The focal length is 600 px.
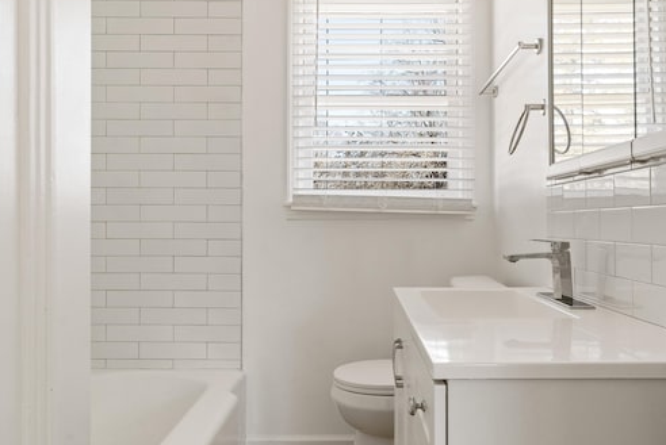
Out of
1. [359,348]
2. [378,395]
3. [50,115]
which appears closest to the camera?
[50,115]

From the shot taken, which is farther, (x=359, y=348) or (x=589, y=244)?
(x=359, y=348)

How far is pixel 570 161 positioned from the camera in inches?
63.5

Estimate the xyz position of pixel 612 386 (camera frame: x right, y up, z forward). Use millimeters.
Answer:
(411, -241, 857)

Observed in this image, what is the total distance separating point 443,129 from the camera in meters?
2.77

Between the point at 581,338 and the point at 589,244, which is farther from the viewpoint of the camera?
the point at 589,244

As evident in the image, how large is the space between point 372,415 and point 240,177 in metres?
1.25

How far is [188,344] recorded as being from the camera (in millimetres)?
2804

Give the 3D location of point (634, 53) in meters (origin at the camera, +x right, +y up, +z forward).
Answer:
(0.66, 0.37, 1.28)

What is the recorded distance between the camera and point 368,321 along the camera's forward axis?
274cm

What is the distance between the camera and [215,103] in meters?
2.80

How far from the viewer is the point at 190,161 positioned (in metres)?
2.81

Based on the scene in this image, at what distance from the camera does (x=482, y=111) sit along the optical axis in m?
2.76

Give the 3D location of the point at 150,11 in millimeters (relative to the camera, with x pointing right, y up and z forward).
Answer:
(-837, 974, 2817)

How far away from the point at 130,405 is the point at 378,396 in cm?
116

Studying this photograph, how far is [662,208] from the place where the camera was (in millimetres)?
1180

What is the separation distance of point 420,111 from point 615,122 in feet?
4.75

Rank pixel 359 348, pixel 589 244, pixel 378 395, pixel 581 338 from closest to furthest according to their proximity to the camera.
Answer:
1. pixel 581 338
2. pixel 589 244
3. pixel 378 395
4. pixel 359 348

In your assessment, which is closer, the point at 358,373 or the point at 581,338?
the point at 581,338

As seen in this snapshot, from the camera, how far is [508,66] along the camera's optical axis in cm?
237

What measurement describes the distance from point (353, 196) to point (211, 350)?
0.97m

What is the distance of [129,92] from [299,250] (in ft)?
3.51

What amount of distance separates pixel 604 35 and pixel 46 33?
1.23 meters
